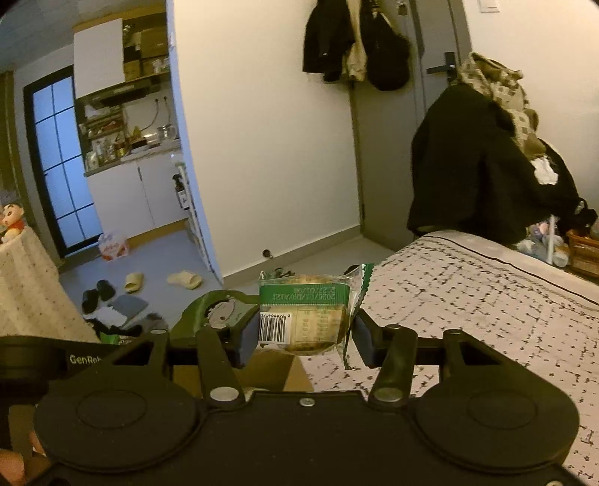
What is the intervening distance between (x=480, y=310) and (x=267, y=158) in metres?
1.18

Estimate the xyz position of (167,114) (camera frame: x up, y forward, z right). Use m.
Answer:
(1.325, 2.337, -1.401)

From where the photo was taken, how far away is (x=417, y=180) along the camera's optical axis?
2.314 ft

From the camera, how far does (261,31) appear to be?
1062mm

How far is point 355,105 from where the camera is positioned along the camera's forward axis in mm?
1445

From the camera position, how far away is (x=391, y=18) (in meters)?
0.96

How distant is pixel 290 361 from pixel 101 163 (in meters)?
2.71

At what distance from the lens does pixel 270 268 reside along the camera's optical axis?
148.9 centimetres

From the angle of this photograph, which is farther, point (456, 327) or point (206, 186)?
point (206, 186)

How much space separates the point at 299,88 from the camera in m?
1.28

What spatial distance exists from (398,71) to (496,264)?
1.01 metres

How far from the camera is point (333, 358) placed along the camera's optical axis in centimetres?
38.0

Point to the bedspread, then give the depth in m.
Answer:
(467, 298), 0.422 m

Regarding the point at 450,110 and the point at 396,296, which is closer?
the point at 396,296

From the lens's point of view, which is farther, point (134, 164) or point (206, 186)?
point (134, 164)

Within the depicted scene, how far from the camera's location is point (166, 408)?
4.6 centimetres

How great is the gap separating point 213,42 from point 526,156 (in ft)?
4.26

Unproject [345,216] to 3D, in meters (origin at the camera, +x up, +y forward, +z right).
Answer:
(0.183, 1.693, 0.234)
